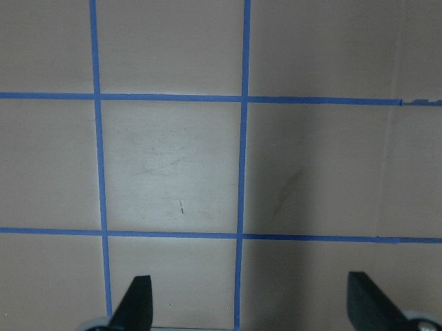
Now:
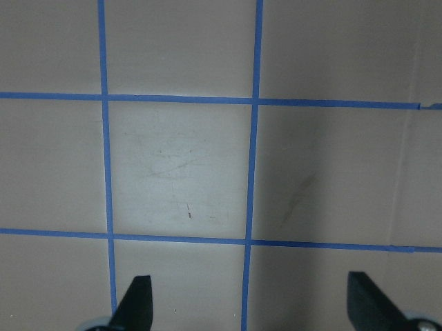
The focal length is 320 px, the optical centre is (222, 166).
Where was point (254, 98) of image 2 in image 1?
[243, 96]
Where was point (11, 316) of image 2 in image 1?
[6, 314]
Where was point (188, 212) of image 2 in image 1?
[181, 207]
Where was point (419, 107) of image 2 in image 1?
[401, 103]
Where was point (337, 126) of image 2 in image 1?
[323, 122]
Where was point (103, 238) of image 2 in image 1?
[97, 235]
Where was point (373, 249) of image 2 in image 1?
[360, 240]
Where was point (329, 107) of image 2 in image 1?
[316, 104]
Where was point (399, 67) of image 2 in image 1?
[382, 65]
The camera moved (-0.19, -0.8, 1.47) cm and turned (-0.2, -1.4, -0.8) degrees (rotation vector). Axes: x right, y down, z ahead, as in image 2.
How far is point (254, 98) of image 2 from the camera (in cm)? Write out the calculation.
Same point in image 1: (243, 96)
Lens distortion: small
With the camera's turn undone = (243, 96) rotated by (0.2, 1.4, 0.8) degrees = (252, 95)
Shift in y = 95 - 98 = -3 px, too small to triangulate
Depth ~ 50.2 cm
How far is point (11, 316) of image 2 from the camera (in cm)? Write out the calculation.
Same point in image 1: (6, 314)
Lens distortion: small
With the camera's turn undone = (6, 314) rotated by (0.2, 1.4, 0.8) degrees = (16, 307)
Shift in y = 307 - 316 = -9 px, too small to triangulate
Depth ~ 60.1 cm
